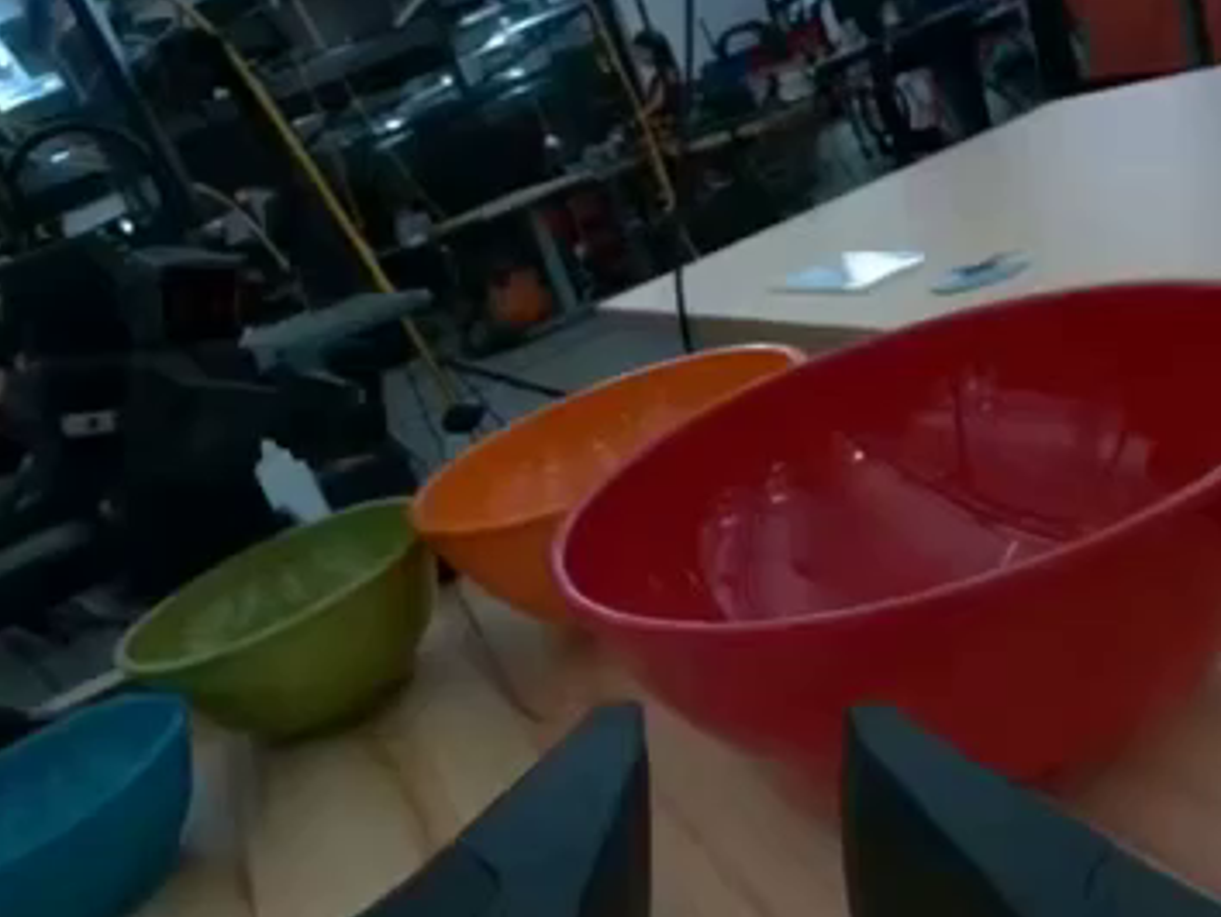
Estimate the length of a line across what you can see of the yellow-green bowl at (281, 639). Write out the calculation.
Real span: about 14.6 cm
Edges: (172, 688), (432, 577)
Span in the image = sqrt((432 - 172)^2 + (688 - 577)^2) = 283 px
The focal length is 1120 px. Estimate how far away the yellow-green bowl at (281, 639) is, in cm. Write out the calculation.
Depth = focal length * real span / span in the image = 1120 * 14.6 / 283 = 57.8 cm
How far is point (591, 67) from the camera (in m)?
4.873
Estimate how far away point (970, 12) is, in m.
4.219
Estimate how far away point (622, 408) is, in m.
0.690
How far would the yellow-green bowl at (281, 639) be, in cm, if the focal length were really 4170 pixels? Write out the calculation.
Depth = focal length * real span / span in the image = 4170 * 14.6 / 283 = 215.1 cm
